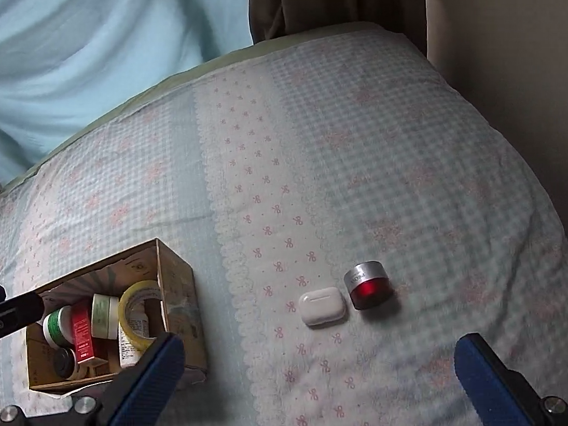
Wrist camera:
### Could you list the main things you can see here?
Box of small items, white case, red-and-silver jar, patterned bedding

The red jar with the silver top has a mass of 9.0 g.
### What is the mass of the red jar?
The red jar has a mass of 9.0 g.

### Estimate the white earbud case @ (321,306)'s real width, not how big it looks in the image. Measure in centimeters. Digits only.
6.1

### Tell me the distance from the viewpoint to the silver lid @ (364,271). Measure in centimeters. Digits only.
38.2

### Nearer to camera: the white earbud case @ (321,306), or the pale blue gingham quilt @ (369,181)?
white earbud case

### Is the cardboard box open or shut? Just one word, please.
Open

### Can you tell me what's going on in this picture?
A robot's gripper is over a patterned bedspread holding a cardboard box of small items, a small white case and a red jar with a silver top.

